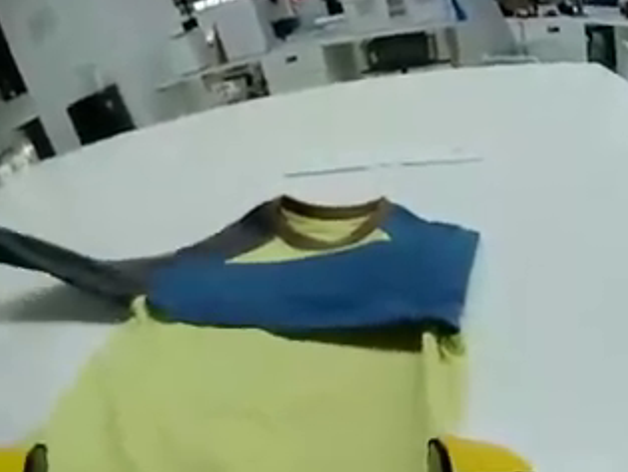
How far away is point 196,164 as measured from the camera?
0.804 meters

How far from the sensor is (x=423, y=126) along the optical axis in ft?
2.275

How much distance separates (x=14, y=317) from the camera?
0.465 metres

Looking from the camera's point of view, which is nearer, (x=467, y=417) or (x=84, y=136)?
(x=467, y=417)

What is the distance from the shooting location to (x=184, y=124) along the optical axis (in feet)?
3.873

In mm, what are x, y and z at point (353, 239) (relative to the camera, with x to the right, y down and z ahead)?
(41, 4, 435)

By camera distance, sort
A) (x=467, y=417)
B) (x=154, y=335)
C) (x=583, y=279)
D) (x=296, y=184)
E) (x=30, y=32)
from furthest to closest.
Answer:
(x=30, y=32)
(x=296, y=184)
(x=154, y=335)
(x=583, y=279)
(x=467, y=417)

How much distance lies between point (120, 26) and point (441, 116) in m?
2.880

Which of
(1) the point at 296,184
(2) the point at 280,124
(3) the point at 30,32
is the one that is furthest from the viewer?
(3) the point at 30,32

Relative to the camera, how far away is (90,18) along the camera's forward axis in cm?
243.7

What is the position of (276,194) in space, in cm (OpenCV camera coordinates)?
(-5.3, -5.9, 59.5)

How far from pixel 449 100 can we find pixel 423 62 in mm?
2668

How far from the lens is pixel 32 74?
8.865ft

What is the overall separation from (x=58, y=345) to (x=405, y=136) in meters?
0.592

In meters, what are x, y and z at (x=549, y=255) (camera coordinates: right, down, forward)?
(0.223, 0.015, 0.352)

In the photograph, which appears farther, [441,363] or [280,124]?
[280,124]

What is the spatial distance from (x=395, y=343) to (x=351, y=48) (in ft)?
9.542

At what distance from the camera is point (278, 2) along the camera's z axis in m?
4.374

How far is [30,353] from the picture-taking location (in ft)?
1.279

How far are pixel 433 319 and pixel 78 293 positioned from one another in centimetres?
43.0

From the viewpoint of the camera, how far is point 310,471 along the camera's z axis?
0.745 ft

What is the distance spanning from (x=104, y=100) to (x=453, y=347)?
112.58 inches

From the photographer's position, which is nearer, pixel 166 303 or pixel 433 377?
pixel 433 377
